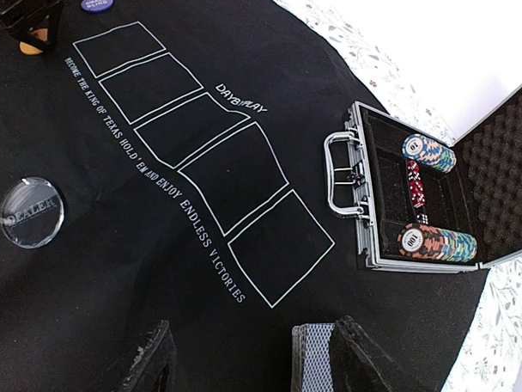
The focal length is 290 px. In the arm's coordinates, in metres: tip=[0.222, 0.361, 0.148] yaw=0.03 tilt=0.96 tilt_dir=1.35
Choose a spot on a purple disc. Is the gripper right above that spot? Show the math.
Purple disc: at (95, 4)
Spot straight below the gripper: (197, 328)
Gap right in the image ≈ -0.179 m
Gap up in the image ≈ 0.376 m
Image right, in the arm's axes = (cos(yaw), sin(yaw)) = (cos(0.03), sin(0.03)) = (1.000, 0.030)
Image up, in the arm's axes = (-sin(yaw), cos(yaw)) = (-0.030, 1.000)
Move = gap right × image right + gap up × image up = -0.179 × (1.000, 0.030) + 0.376 × (-0.030, 1.000) = (-0.190, 0.371) m
Goal = tip + move = (0.222, 0.361) + (-0.190, 0.371) = (0.032, 0.732) m
Length of the move = √((-0.190)² + 0.371²) = 0.417 m
Lined up (within 0.02 m)? 0.417 ≥ 0.02, so no
